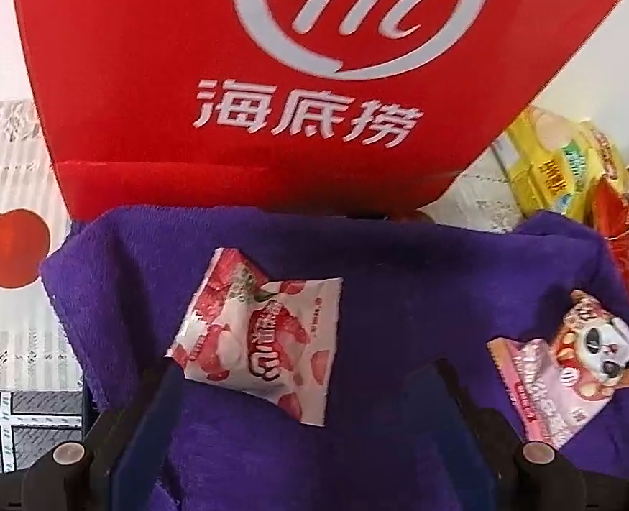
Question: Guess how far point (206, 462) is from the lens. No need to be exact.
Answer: 7 inches

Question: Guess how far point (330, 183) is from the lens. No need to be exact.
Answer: 9 inches

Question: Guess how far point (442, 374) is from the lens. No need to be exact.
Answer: 4 inches

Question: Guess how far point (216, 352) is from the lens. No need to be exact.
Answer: 7 inches

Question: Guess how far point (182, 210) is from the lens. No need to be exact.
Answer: 8 inches

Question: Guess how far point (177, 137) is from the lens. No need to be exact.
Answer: 7 inches

